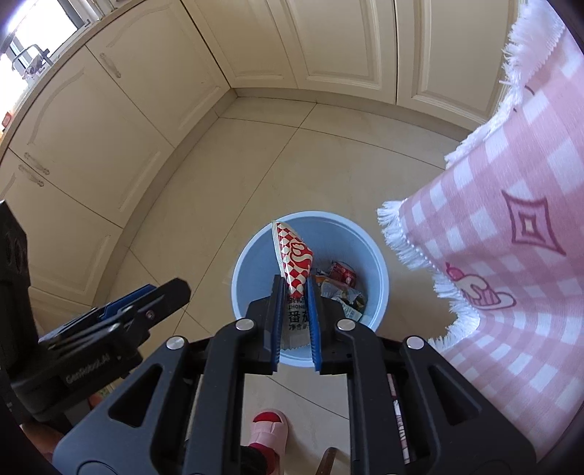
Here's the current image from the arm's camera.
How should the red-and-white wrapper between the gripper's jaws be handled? Hold it with a light but steady grip so it doesn't slip or tear.
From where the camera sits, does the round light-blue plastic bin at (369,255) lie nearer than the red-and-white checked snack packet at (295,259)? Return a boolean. false
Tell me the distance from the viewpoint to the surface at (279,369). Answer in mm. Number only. 504
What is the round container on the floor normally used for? It is normally used for holding things such as rubbish.
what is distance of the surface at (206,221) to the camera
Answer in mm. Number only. 761
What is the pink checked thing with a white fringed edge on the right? It is a cloth that looks like a tablecloth hanging down.
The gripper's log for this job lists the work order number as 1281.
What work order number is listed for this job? The work order number is 1281.
